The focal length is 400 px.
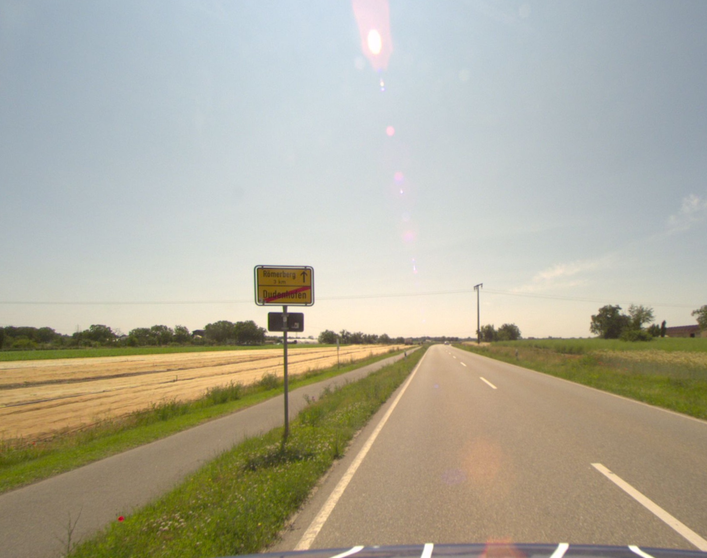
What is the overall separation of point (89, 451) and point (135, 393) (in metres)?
16.0

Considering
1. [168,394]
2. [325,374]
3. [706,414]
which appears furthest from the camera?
[325,374]

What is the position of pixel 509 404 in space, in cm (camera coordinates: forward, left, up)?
(897, -386, -306)

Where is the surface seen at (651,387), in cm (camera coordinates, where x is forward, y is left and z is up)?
(933, -817, -288)

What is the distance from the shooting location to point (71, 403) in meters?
19.6

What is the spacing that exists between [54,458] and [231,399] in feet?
21.0

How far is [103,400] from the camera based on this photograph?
20907mm

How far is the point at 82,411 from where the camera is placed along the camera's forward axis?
17.6 m

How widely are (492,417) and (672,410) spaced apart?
4131 millimetres

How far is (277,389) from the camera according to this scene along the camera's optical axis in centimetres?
1817

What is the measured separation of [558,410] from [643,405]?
2319 mm

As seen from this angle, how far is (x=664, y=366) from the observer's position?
1231cm

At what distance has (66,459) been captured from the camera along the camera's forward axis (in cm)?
802

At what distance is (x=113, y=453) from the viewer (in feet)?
27.3

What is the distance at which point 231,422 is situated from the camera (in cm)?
1115

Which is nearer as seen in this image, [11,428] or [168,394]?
[11,428]

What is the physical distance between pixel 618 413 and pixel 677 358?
10292 millimetres

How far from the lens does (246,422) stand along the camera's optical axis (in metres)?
10.9

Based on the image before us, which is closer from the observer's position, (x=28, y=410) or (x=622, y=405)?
(x=622, y=405)

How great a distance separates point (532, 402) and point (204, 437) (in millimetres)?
8026

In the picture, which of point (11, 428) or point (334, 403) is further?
point (11, 428)

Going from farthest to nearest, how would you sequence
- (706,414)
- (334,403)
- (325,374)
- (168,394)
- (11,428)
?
(325,374) → (168,394) → (11,428) → (334,403) → (706,414)

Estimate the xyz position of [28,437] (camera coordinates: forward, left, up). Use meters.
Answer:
(11.58, 8.22, -4.19)
